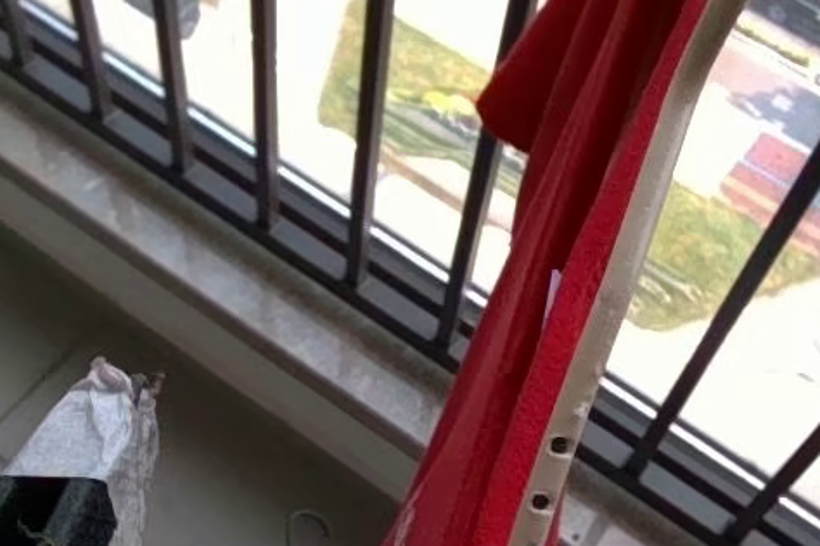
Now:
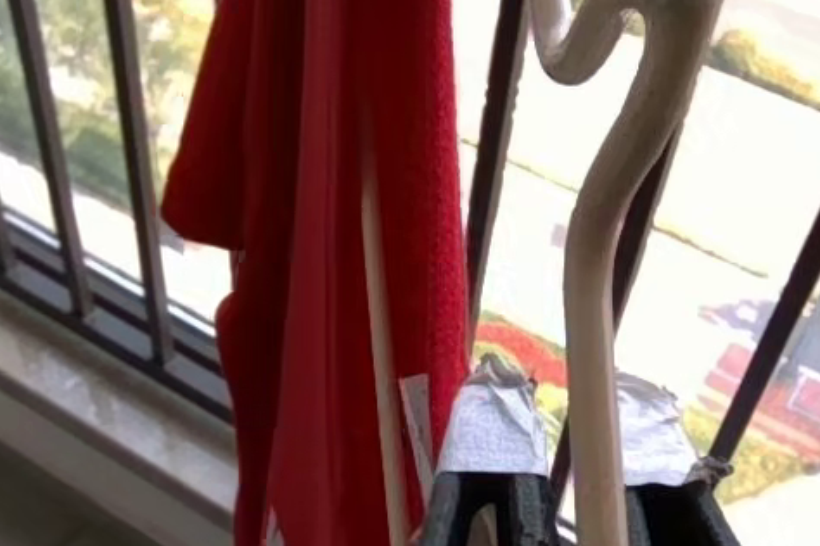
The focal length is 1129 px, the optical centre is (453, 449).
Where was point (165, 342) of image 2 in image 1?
[185, 149]
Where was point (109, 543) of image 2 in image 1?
[128, 344]
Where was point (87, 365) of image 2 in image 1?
[106, 167]
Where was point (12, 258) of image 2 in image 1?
[29, 50]
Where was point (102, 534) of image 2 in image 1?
[122, 335]
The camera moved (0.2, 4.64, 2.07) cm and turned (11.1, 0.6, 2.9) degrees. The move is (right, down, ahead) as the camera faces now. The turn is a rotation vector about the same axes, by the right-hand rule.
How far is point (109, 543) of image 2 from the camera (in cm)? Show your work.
Same point in image 1: (128, 344)
Lens distortion: small
With the camera's turn undone = (128, 344) rotated by (-11.1, -0.6, -2.9) degrees = (115, 580)
Parallax in y = 580 - 543 = 37 px
Pixels from centre = 580 - 449 = 131 px
Depth = (focal length * move down - pixels from centre * move ahead) / parallax = (1129 * 4.64 - 131 * 2.07) / 37 = (5238.56 - 271.17) / 37 = 4967.39 / 37 = 134.3 cm
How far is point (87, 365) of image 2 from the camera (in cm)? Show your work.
Same point in image 1: (106, 167)
Lens distortion: small
With the camera's turn undone = (106, 167) rotated by (-11.1, -0.6, -2.9) degrees = (95, 408)
Parallax in y = 408 - 365 = 43 px
Pixels from centre = 408 - 449 = -41 px
Depth = (focal length * move down - pixels from centre * move ahead) / parallax = (1129 * 4.64 - (-41) * 2.07) / 43 = (5238.56 - (-84.87)) / 43 = 5323.43 / 43 = 123.8 cm
